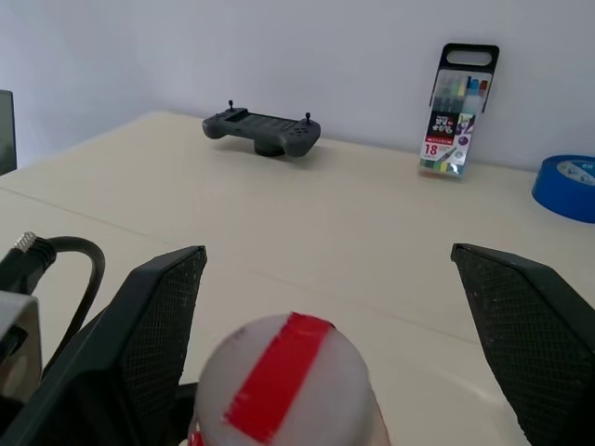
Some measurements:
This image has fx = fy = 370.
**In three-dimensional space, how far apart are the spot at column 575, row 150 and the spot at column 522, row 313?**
61.1 centimeters

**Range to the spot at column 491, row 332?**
8.5 centimeters

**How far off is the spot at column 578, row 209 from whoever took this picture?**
46.4 centimeters

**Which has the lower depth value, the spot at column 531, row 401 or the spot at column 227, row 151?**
the spot at column 531, row 401

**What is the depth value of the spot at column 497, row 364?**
8.2 centimeters

